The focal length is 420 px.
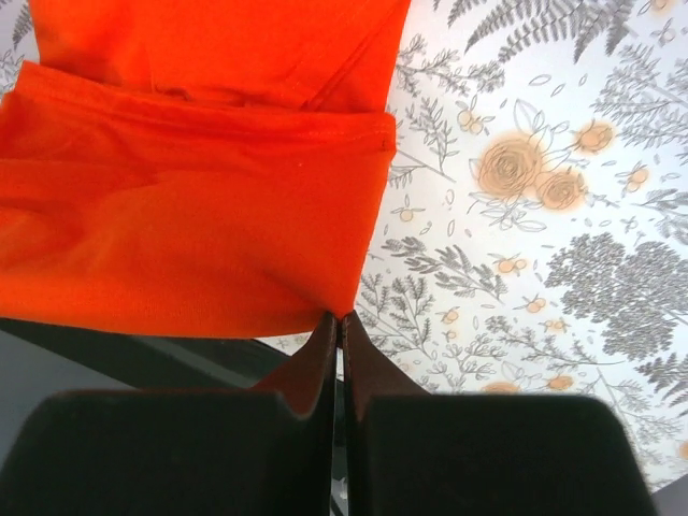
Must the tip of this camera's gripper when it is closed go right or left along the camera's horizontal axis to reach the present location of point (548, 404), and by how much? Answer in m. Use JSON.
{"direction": "right", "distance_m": 0.017}

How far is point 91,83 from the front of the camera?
0.836 ft

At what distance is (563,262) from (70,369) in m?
0.454

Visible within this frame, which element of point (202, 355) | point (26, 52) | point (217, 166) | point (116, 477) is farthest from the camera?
point (202, 355)

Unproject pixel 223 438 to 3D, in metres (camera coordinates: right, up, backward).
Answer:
(-0.009, -0.013, -0.032)

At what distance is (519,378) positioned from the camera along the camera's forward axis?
38.1 cm

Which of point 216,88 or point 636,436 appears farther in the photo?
point 636,436

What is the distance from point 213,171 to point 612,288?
1.014ft

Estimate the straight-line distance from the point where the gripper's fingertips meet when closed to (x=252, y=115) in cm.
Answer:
16.0

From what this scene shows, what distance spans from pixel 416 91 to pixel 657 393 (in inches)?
13.78

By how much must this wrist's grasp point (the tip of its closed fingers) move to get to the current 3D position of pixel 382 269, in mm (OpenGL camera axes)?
(31, 14, -185)

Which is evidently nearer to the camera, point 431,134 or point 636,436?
point 431,134

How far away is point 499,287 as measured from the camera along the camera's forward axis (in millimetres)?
336

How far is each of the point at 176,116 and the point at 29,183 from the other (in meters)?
0.087

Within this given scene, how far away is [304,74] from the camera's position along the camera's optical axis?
9.96 inches

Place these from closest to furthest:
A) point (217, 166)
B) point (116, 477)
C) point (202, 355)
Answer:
point (116, 477) < point (217, 166) < point (202, 355)

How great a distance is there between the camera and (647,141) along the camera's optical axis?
276 mm

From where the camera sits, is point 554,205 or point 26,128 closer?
point 26,128

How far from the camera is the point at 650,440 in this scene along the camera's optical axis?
41.1 cm

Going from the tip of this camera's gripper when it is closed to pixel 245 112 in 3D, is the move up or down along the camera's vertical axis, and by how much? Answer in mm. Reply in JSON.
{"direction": "up", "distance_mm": 110}

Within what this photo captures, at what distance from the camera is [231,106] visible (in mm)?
257

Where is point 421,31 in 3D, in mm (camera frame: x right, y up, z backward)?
(47, 139, -252)

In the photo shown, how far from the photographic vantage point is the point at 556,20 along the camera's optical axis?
9.68 inches

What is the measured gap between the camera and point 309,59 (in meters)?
0.250

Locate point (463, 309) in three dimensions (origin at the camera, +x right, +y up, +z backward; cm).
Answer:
(9.9, -3.8, -34.8)

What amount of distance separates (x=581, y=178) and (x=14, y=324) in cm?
48.8

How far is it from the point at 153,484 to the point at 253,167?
0.233 meters
